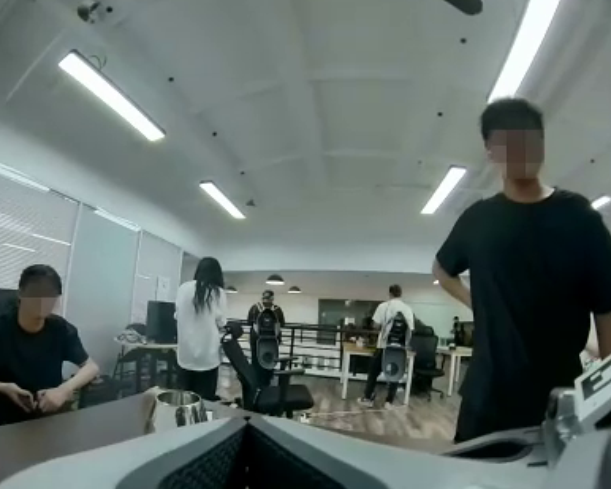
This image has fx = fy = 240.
Of the point at (152, 361) and the point at (168, 239), the one with the larger depth is the point at (168, 239).
Of the point at (116, 212) and the point at (141, 182), the one with the larger depth is the point at (141, 182).
Of the point at (442, 182) and the point at (154, 320), the one with the larger depth is the point at (442, 182).
The 3D distance between the point at (168, 239) and the point at (442, 182) comes to 4.19 m.
The point at (116, 212) and the point at (54, 230) sit about 0.97 m from each other.
